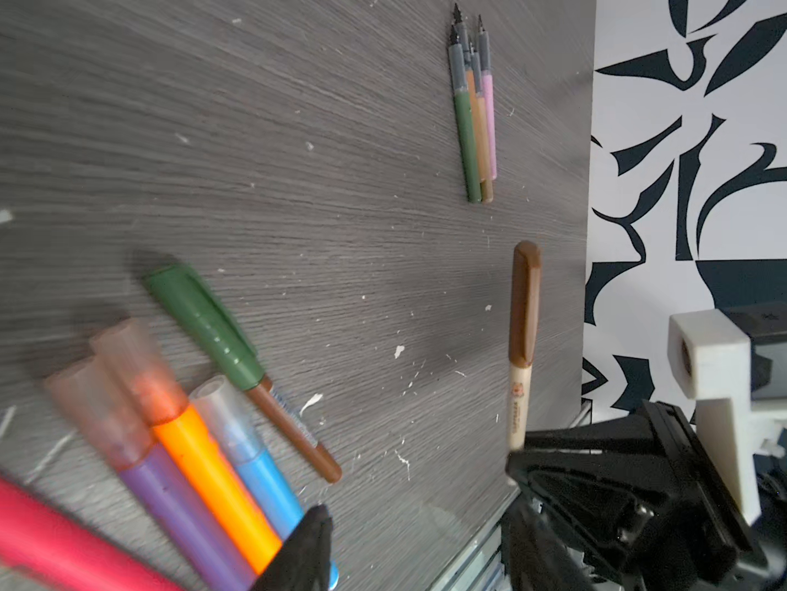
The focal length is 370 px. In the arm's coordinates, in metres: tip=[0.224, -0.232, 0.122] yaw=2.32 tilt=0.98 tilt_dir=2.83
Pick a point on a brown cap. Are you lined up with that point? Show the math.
Brown cap: pixel (527, 251)
Where the gripper would land if lowered straight down: (223, 440)
Gap right in the picture ≈ 0.091 m
Gap up in the picture ≈ 0.075 m
Picture right, in the arm's axes = (cos(yaw), sin(yaw)) = (cos(2.32), sin(2.32)) = (-0.681, 0.732)
Picture up, in the arm's axes = (-sin(yaw), cos(yaw)) = (-0.732, -0.681)
Move = gap right · picture right + gap up · picture up = 0.091 · (-0.681, 0.732) + 0.075 · (-0.732, -0.681) = (-0.117, 0.016) m
New position = tip + move = (0.224, -0.232) + (-0.117, 0.016) = (0.107, -0.216) m
Length of the move = √((-0.117)² + 0.016²) = 0.118 m
Lined up (within 0.02 m)? 0.118 ≥ 0.02, so no
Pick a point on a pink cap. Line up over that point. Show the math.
Pink cap: pixel (93, 401)
Where the gripper would land if lowered straight down: (223, 440)
Gap right in the picture ≈ -0.040 m
Gap up in the picture ≈ 0.024 m
Picture right, in the arm's axes = (cos(yaw), sin(yaw)) = (cos(2.32), sin(2.32)) = (-0.681, 0.732)
Picture up, in the arm's axes = (-sin(yaw), cos(yaw)) = (-0.732, -0.681)
Move = gap right · picture right + gap up · picture up = -0.040 · (-0.681, 0.732) + 0.024 · (-0.732, -0.681) = (0.010, -0.046) m
New position = tip + move = (0.224, -0.232) + (0.010, -0.046) = (0.234, -0.278) m
Length of the move = √(0.010² + (-0.046)²) = 0.047 m
Already lined up (within 0.02 m)? 0.047 ≥ 0.02, so no
